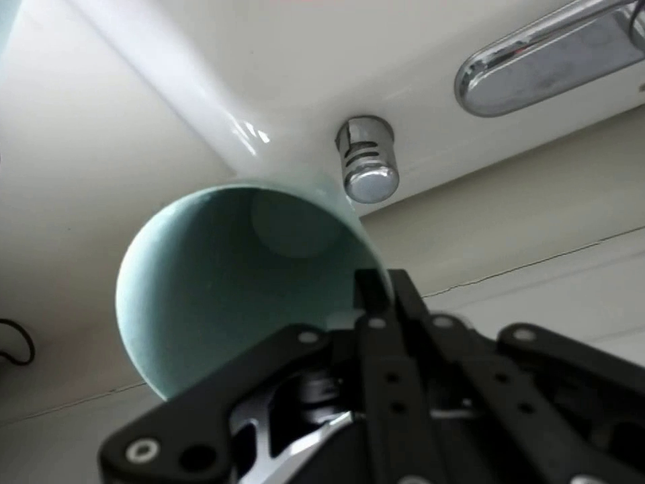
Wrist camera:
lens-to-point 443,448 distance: 0.086 m
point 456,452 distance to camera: 0.087 m
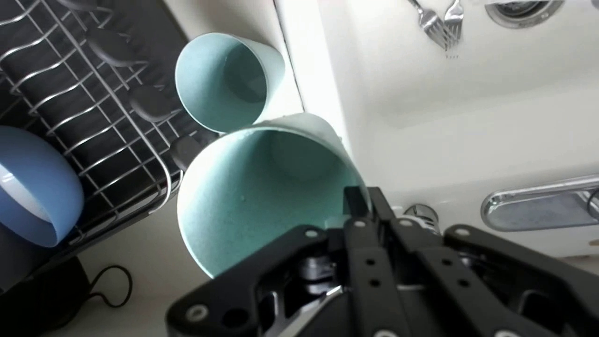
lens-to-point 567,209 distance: 0.402 m
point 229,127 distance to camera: 0.331 m
